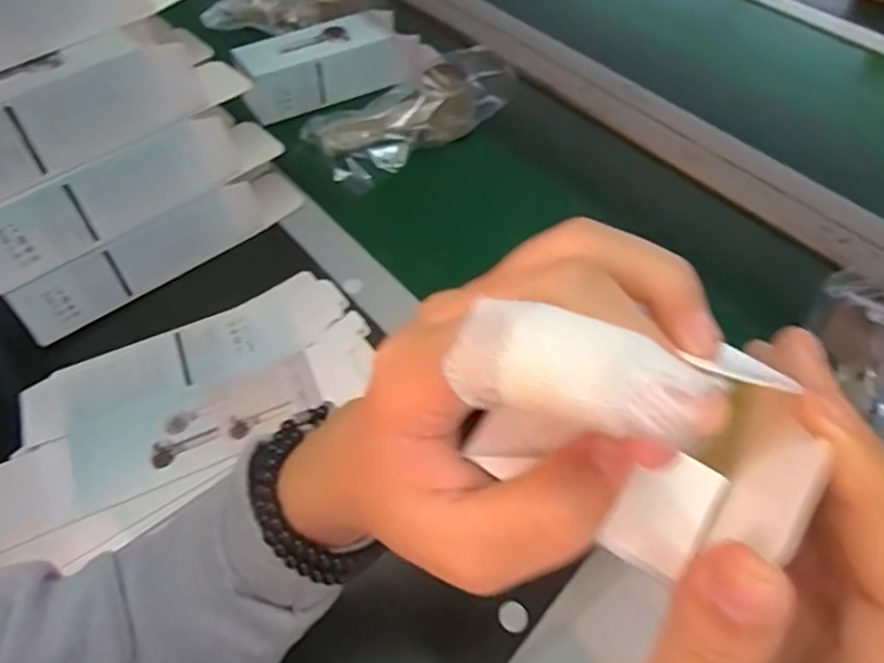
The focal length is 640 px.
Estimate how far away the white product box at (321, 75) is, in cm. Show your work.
Opposite edges: (244, 102), (431, 47)
True size ~ 20.9 cm
Size in pixels = sqrt((431 - 244)**2 + (102 - 47)**2) = 195 px
Depth = focal length * true size / size in pixels = 640 * 20.9 / 195 = 68.6 cm
